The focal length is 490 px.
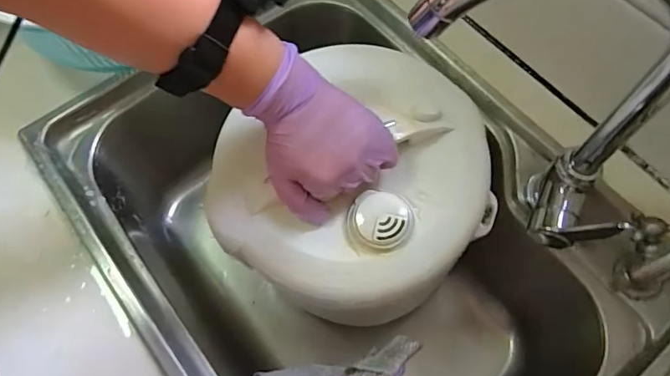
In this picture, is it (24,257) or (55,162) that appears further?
(55,162)

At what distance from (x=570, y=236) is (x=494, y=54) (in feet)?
0.814

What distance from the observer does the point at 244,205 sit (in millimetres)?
428

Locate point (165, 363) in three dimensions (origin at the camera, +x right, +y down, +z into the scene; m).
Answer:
(-0.148, 0.153, 0.430)

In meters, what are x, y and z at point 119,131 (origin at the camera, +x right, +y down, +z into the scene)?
(-0.248, -0.065, 0.565)

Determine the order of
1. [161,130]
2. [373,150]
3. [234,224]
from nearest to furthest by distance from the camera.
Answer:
[373,150] → [234,224] → [161,130]

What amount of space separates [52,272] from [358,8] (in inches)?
17.51

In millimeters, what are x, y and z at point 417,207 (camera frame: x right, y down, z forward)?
(72, 17, 423)

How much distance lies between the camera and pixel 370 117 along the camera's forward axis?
1.289 ft

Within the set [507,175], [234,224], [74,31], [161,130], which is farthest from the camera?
[161,130]

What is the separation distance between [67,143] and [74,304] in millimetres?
178

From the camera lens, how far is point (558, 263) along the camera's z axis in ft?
1.969

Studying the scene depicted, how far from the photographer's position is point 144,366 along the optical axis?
433mm

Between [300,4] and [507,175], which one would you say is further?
[300,4]

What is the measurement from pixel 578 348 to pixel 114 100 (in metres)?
0.594

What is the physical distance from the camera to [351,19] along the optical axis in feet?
1.989

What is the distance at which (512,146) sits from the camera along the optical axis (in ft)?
1.680

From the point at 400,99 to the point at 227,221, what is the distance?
0.191m

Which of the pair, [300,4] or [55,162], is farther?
[300,4]

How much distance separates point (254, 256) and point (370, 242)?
10.4 cm

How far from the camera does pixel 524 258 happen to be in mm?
621

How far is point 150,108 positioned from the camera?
586mm

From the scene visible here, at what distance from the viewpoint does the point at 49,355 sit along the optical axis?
17.23 inches
